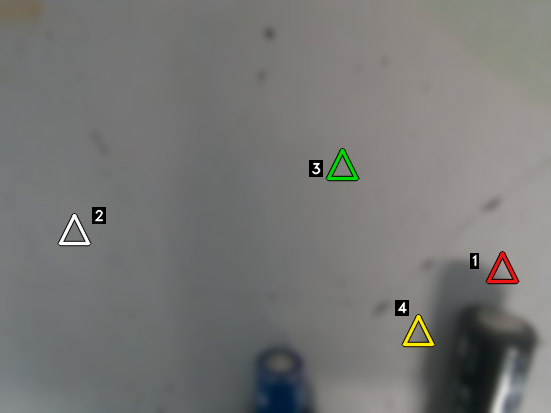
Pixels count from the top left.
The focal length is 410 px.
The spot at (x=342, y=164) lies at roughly 0.083m from the camera.
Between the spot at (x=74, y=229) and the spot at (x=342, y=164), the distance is 0.058m.
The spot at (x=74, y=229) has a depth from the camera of 0.088m.
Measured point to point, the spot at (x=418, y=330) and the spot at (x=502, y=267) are 0.022m apart.
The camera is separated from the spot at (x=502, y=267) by 0.088m.
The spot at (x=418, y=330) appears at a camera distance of 0.093m.
